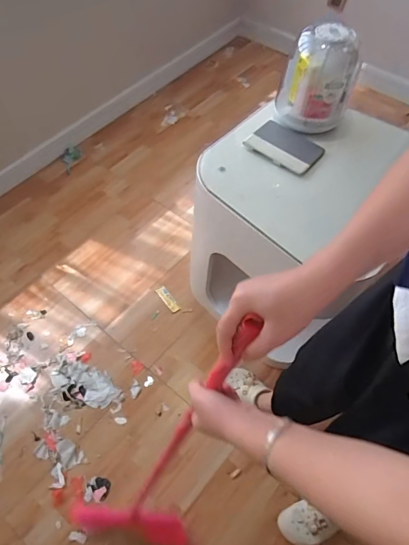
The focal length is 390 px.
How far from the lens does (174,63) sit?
87.93 inches

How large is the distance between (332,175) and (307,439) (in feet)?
2.75

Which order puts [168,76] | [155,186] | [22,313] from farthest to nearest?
[168,76] → [155,186] → [22,313]

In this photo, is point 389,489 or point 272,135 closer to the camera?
point 389,489

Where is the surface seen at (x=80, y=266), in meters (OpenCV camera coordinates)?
(-0.503, -0.018, 1.523)

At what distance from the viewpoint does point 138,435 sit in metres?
1.17

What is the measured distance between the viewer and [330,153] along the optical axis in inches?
43.81

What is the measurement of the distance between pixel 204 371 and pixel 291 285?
986mm

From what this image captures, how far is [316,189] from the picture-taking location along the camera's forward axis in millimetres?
1051

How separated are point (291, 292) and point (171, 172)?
1623mm

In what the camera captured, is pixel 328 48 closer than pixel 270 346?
No

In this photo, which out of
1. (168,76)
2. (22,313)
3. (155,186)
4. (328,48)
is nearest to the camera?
(328,48)

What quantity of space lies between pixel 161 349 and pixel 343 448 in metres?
1.02

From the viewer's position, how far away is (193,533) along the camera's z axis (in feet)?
3.35

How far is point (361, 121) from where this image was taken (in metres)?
1.18

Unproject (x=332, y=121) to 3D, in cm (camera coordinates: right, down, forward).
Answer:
(33.7, -40.0, 112.0)

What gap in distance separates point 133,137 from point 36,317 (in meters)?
1.02

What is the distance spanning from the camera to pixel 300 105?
1097 mm

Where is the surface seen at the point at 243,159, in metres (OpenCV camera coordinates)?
(0.097, -0.295, 1.075)

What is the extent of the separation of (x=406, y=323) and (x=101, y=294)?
1.18 metres

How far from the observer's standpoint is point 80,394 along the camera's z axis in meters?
1.22

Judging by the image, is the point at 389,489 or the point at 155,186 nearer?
the point at 389,489

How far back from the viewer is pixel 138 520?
102.3 centimetres
